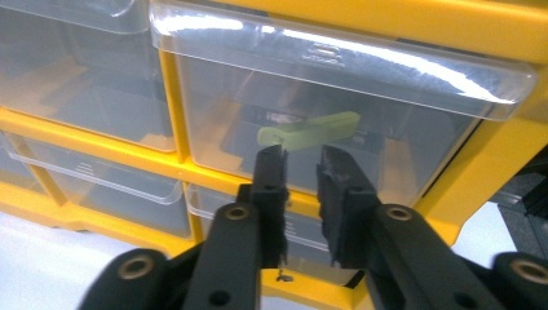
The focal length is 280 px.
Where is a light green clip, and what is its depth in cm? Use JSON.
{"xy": [314, 132], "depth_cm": 9.5}
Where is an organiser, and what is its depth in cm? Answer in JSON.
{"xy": [80, 72], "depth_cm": 13.0}
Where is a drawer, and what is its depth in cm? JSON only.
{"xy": [309, 257], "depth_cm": 18.8}
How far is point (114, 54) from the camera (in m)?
0.117
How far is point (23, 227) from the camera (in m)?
0.238
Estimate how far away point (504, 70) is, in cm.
7.8
